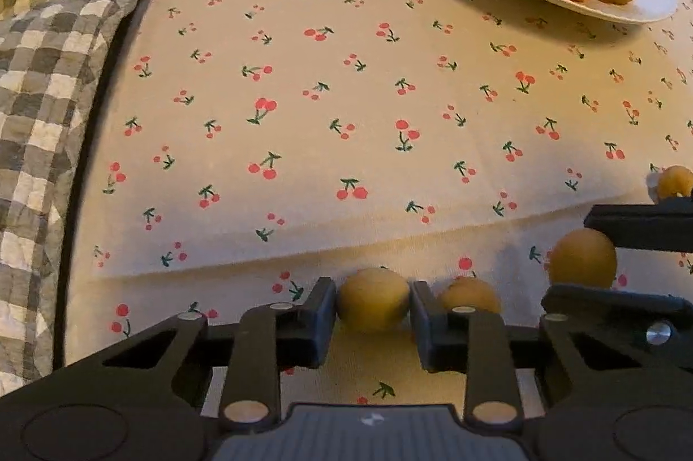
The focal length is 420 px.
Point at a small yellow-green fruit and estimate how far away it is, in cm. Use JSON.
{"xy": [373, 299], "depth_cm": 14.3}
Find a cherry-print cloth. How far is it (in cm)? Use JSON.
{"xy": [328, 95], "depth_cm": 22.3}
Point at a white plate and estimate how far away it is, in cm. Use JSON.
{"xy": [655, 3], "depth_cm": 24.4}
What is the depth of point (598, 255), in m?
0.128
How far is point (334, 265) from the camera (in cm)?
17.8
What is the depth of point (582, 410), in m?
0.056
